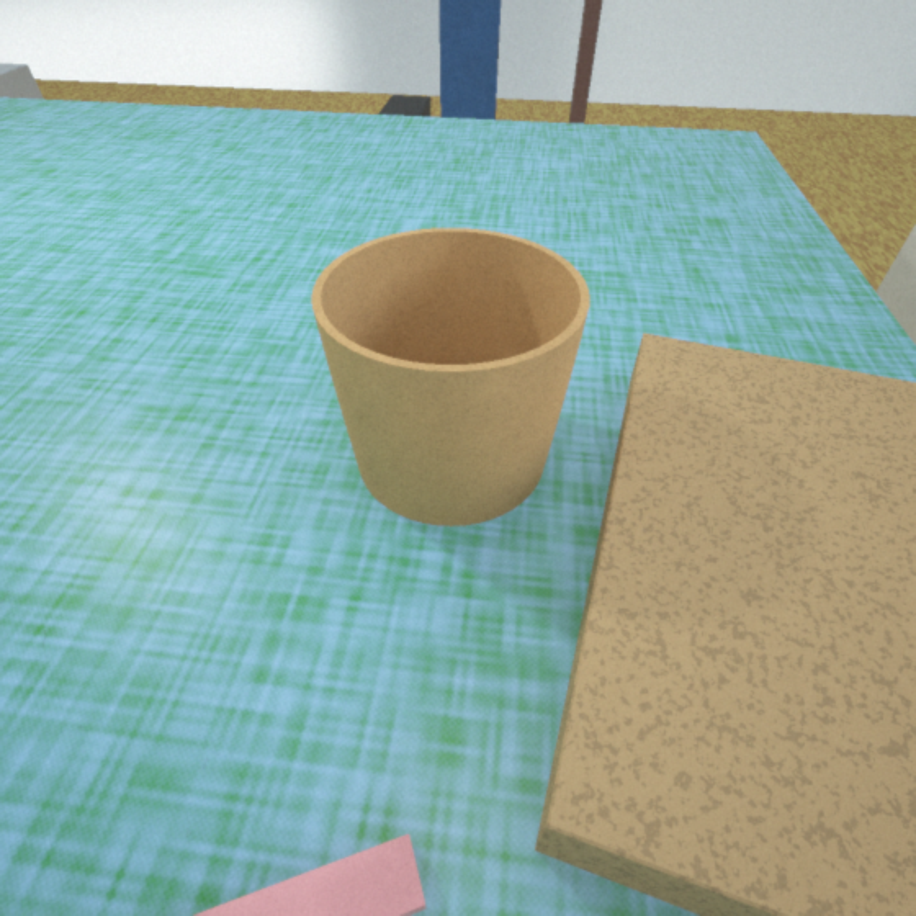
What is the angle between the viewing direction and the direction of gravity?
roughly 44 degrees

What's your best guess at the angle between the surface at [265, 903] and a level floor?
roughly 0 degrees

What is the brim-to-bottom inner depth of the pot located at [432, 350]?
roughly 8.8cm

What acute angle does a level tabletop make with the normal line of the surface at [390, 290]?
roughly 4 degrees

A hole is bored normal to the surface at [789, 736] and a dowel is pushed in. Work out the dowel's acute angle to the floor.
roughly 90 degrees

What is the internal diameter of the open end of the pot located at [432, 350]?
roughly 10.1cm

